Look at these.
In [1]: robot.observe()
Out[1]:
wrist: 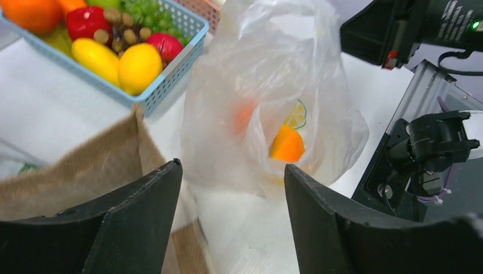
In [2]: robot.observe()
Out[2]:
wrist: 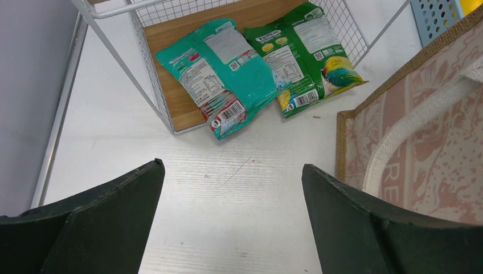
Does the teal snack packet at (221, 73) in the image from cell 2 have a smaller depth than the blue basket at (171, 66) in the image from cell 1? yes
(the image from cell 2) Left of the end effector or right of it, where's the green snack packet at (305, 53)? right
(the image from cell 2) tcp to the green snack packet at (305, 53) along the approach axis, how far 258 mm
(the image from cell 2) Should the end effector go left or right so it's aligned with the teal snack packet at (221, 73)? left
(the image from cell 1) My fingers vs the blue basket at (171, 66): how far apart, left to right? left: 114 mm
